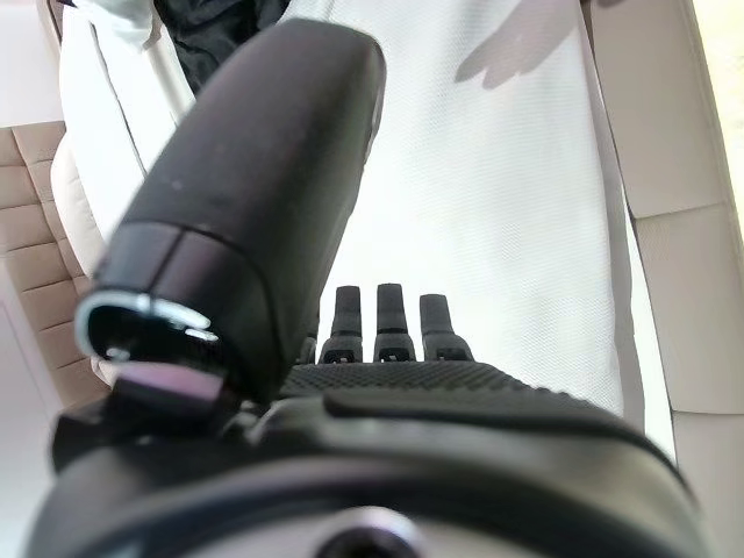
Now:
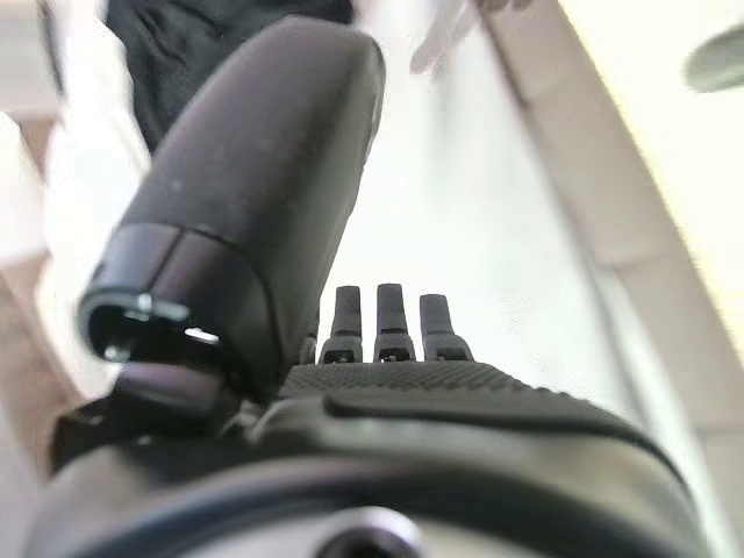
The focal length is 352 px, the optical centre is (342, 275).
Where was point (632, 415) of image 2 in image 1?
[618, 369]
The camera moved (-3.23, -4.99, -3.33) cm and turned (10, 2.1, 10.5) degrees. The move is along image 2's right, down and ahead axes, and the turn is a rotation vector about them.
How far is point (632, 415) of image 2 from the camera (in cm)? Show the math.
Match in image 1: (618, 369)
Lens distortion: small
With the camera's turn undone = (618, 369) rotated by (-10, -2.1, -10.5) degrees = (629, 381)
Disparity in y = 381 - 415 = -34 px
Pixels from centre = 381 - 275 = 106 px
Depth = (focal length × move down - pixels from centre × move ahead) / disparity = (352 × (-4.99) - 106 × (-3.33)) / (-34) = (-1756.48 - (-352.98)) / (-34) = -1403.5 / (-34) = 41.3 cm
